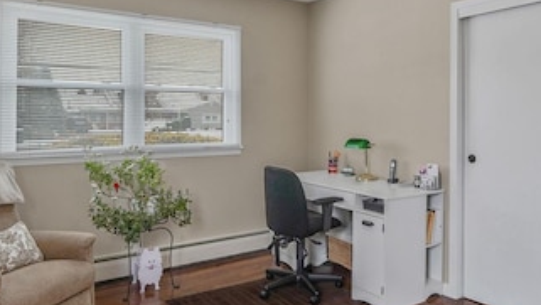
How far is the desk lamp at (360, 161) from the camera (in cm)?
411.7
